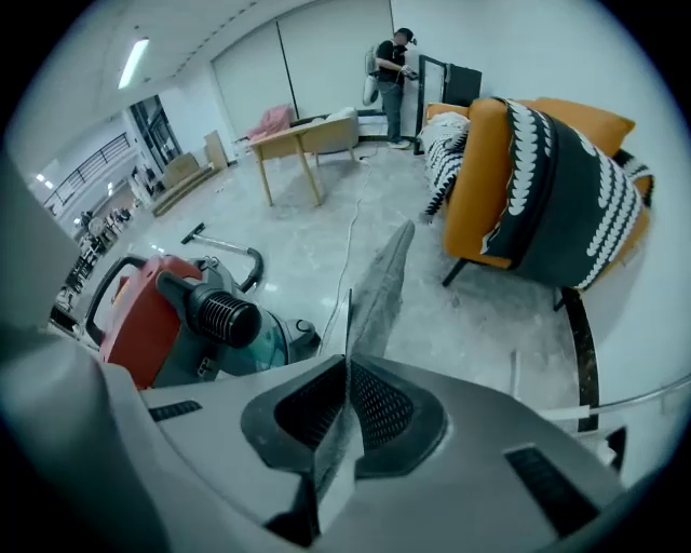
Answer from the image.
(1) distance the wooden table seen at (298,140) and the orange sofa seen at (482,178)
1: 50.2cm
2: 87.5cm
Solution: 2: 87.5cm
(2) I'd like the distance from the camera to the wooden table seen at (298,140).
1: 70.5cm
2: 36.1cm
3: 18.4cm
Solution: 1: 70.5cm
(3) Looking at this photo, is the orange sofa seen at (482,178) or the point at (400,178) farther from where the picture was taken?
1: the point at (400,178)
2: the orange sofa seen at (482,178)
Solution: 1: the point at (400,178)
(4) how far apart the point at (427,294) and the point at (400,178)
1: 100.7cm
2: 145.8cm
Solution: 1: 100.7cm
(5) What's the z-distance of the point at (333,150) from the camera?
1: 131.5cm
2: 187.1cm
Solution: 2: 187.1cm
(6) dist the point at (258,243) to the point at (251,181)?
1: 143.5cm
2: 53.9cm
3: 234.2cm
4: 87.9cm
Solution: 1: 143.5cm
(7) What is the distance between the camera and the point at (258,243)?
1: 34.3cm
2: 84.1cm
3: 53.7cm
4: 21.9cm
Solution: 2: 84.1cm
